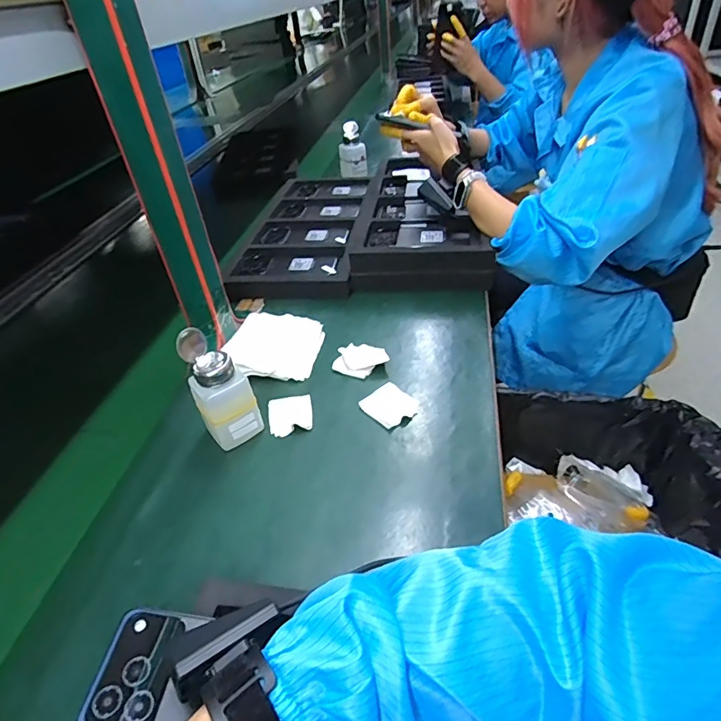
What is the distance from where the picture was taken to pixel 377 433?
1.704ft

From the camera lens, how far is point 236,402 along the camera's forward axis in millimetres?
490

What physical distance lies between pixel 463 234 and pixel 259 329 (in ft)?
1.184

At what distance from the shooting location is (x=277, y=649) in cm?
26.5

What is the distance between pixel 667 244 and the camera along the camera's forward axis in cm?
75.7

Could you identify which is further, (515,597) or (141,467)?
(141,467)

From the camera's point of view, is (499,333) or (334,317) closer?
(334,317)

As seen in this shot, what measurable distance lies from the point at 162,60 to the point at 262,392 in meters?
1.913

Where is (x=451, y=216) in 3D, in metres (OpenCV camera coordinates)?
(0.146, -0.231, 0.761)

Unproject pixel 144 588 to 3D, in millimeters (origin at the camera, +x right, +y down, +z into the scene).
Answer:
(-186, 196, 409)

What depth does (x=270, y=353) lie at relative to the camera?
0.607 m

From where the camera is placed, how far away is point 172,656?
31.9cm

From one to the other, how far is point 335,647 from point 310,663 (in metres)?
0.015

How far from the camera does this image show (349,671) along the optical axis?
252 mm

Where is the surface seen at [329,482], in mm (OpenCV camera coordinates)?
(-32, 124, 482)

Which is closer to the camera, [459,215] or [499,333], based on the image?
[459,215]

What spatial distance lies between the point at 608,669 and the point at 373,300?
0.558m

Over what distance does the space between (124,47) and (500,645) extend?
1.784 feet

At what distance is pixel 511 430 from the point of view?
80.3 centimetres

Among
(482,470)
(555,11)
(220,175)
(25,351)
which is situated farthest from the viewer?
(25,351)

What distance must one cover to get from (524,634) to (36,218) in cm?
132.0

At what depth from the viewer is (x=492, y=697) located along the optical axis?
0.866 feet

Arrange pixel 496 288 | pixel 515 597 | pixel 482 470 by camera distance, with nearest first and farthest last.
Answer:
pixel 515 597 < pixel 482 470 < pixel 496 288
